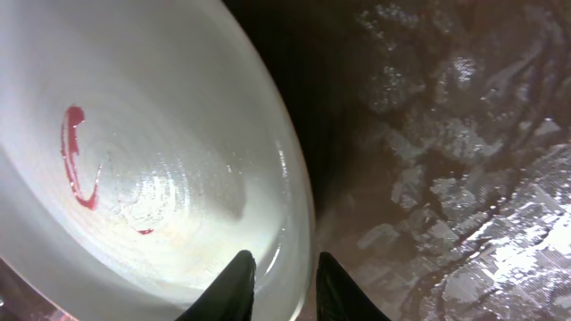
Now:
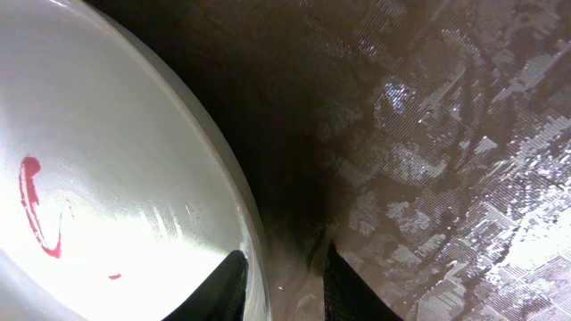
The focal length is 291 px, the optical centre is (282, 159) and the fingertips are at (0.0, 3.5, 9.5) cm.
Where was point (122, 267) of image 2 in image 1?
[154, 224]
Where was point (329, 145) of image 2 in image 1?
[384, 117]
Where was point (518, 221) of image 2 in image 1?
[565, 206]
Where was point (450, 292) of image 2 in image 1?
[481, 270]
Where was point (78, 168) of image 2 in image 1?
[122, 121]
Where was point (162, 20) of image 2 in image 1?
out of view
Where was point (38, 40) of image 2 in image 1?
out of view
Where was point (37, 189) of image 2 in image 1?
[79, 139]
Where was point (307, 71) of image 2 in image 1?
[373, 39]
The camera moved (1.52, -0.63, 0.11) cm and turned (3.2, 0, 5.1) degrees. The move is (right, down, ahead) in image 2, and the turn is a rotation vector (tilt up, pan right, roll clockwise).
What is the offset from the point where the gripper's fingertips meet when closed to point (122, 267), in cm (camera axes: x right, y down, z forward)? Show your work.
Same point in image 1: (154, 224)
Lens distortion: small
Without the rotation = (154, 224) rotated by (-3.2, 0, -5.1) degrees = (159, 253)
Disparity in x = 159 - 122 = 37 px
Pixels from centre = 159 - 282 = -123 px
Depth = (focal length * move right - pixels from centre * move ahead) / disparity = (291 * 1.52 - (-123) * 0.11) / 37 = (442.32 - (-13.53)) / 37 = 455.85 / 37 = 12.3 cm
Right of the camera: about -6.9 cm
Down from the camera: about 4.7 cm
From the fingertips = (right, down, depth) - fingertips = (-6.9, 4.7, 12.3) - (0.0, 3.5, 9.5) = (-6.9, 1.2, 2.8) cm
Between the fingers? no
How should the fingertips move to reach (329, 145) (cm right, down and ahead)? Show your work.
Same point in image 1: (384, 117)
Lens distortion: small
Without the rotation = (384, 117) rotated by (-3.2, 0, -5.1) degrees = (380, 125)
Disparity in x = 380 - 329 = 51 px
Pixels from centre = 380 - 282 = 98 px
Depth = (focal length * move right - pixels from centre * move ahead) / disparity = (291 * 1.52 - 98 * 0.11) / 51 = (442.32 - 10.78) / 51 = 431.54 / 51 = 8.5 cm
Right of the camera = (x - centre x) * depth / focal length = (329 - 282) * 8.5 / 291 = 1.4 cm
Down from the camera = (y - centre y) * depth / focal length = (145 - 159) * 8.5 / 291 = -0.4 cm
From the fingertips = (right, down, depth) - fingertips = (1.4, -0.4, 8.5) - (0.0, 3.5, 9.5) = (1.4, -3.9, -1.0) cm
Between the fingers? no
